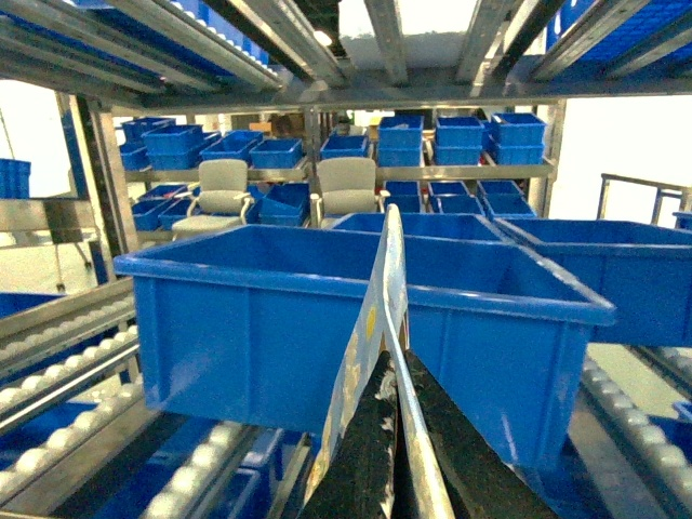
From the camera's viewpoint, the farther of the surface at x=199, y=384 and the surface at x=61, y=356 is the surface at x=61, y=356.
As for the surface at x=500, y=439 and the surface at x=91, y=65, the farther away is the surface at x=91, y=65.
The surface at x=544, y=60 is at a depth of 87.2 cm.
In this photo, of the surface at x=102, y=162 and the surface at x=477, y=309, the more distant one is the surface at x=102, y=162.
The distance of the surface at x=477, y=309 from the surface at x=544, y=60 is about 72.0 cm.
